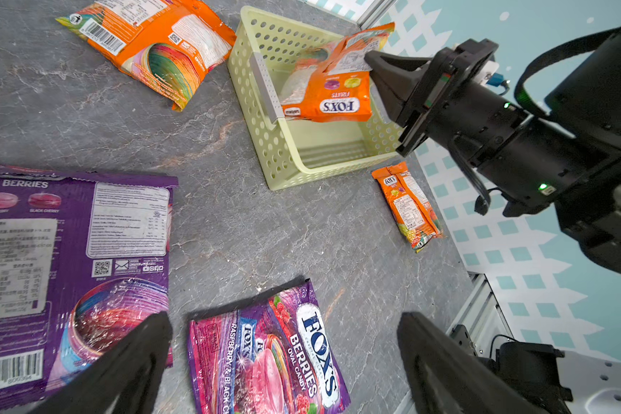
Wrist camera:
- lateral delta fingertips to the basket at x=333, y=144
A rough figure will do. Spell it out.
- right by four inches
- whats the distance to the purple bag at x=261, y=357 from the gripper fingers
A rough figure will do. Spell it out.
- six inches
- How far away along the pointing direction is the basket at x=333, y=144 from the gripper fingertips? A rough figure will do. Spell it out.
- fourteen inches
